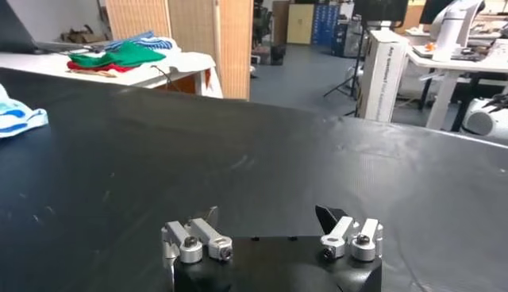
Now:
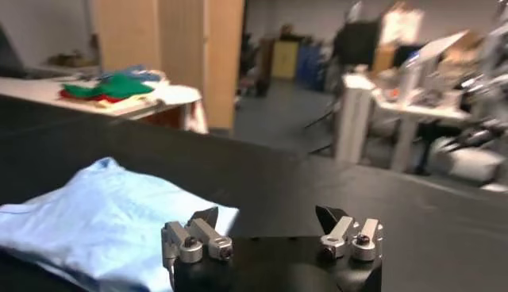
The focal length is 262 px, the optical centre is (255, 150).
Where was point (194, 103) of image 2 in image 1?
[209, 71]
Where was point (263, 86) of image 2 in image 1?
[279, 53]
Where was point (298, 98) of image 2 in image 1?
[316, 64]
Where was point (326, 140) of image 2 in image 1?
[350, 106]
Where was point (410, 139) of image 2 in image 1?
[449, 98]
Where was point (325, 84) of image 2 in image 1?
[345, 47]
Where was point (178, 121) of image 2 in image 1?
[193, 90]
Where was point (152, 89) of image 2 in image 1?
[164, 56]
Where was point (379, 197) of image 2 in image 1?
[434, 161]
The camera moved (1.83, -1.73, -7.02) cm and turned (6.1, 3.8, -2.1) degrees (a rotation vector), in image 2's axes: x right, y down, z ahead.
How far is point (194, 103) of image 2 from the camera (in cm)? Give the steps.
In image 1: (209, 71)
Lens distortion: small
Without the rotation = (209, 71) rotated by (-6.1, -3.8, 2.1) degrees = (195, 98)
Parallax in y = 98 − 103 = -5 px, too small to triangulate
Estimated depth ≈ 139.5 cm
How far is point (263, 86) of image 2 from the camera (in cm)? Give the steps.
In image 1: (279, 53)
Lens distortion: small
Without the rotation = (279, 53) rotated by (-6.1, -3.8, 2.1) degrees = (264, 85)
Parallax in x = 264 − 263 = 1 px, too small to triangulate
Estimated depth ≈ 515.2 cm
